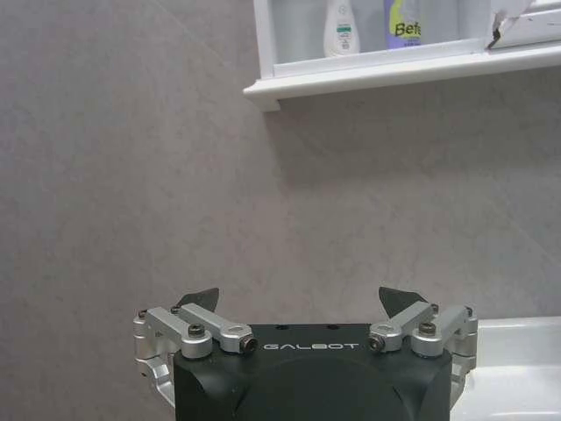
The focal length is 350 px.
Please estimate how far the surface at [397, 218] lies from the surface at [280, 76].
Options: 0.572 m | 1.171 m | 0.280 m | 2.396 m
0.280 m
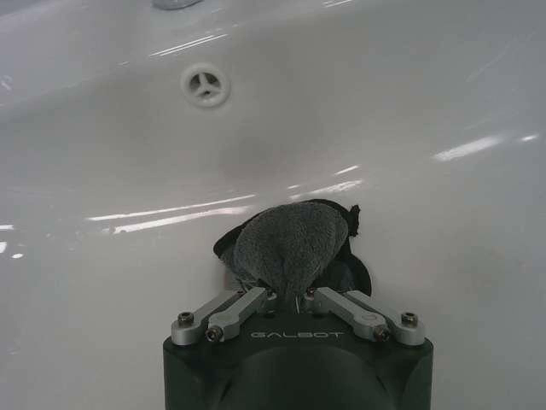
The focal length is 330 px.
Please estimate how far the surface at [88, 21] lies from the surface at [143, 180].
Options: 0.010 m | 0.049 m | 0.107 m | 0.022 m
0.107 m
